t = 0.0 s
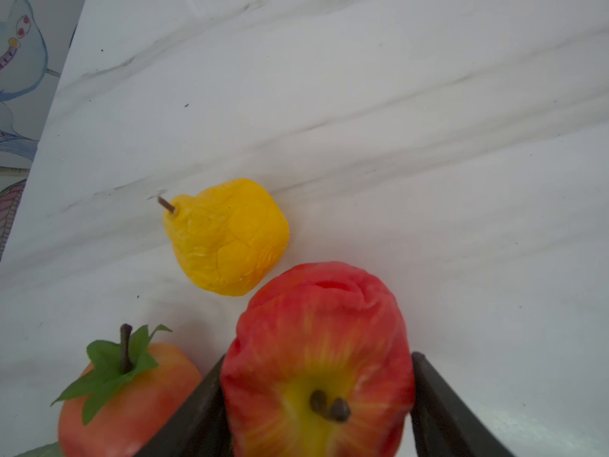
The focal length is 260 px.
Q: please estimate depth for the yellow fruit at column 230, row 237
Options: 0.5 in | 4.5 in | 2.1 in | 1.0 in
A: 4.5 in
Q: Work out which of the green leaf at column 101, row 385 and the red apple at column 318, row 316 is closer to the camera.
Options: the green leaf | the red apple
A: the red apple
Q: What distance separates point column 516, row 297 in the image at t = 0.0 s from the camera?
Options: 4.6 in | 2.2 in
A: 4.6 in
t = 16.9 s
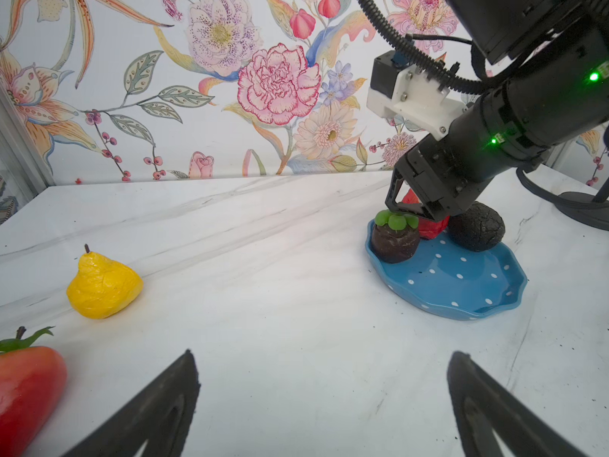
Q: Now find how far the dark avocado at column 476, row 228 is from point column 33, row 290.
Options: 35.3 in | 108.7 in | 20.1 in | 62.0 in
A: 20.1 in
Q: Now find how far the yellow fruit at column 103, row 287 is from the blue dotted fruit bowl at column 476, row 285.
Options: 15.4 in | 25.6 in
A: 15.4 in
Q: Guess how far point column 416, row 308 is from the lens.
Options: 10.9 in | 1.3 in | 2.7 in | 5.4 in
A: 10.9 in
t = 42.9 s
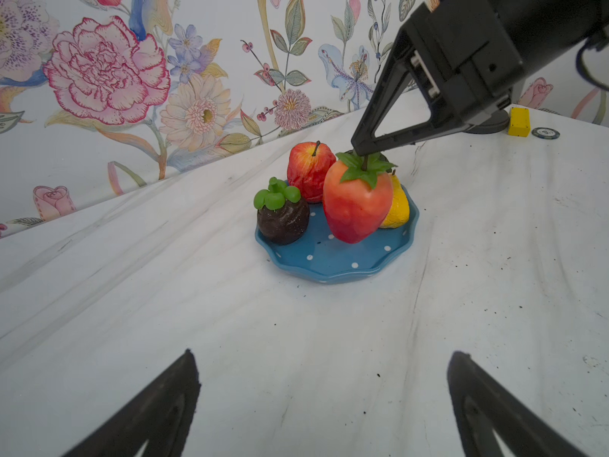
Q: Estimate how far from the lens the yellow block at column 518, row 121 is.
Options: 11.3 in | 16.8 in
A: 16.8 in
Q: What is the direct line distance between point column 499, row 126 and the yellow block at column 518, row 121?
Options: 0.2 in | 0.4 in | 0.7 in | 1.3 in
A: 1.3 in
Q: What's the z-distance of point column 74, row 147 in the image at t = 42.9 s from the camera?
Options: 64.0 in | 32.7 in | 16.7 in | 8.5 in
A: 16.7 in
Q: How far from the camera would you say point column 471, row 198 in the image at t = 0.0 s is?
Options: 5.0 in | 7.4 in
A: 5.0 in
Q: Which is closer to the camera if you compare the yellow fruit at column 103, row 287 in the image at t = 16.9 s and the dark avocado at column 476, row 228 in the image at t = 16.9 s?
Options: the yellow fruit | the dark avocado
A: the yellow fruit
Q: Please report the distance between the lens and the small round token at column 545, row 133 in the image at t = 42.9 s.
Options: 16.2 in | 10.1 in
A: 16.2 in
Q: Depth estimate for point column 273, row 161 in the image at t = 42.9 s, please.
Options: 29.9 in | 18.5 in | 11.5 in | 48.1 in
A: 18.5 in
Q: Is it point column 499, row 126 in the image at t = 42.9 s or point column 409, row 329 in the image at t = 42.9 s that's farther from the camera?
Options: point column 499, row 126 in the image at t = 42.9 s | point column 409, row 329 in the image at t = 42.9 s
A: point column 499, row 126 in the image at t = 42.9 s
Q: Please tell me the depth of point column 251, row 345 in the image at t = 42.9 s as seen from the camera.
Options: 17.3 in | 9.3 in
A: 9.3 in
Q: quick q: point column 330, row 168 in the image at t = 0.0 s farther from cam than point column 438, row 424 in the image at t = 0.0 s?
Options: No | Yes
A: Yes
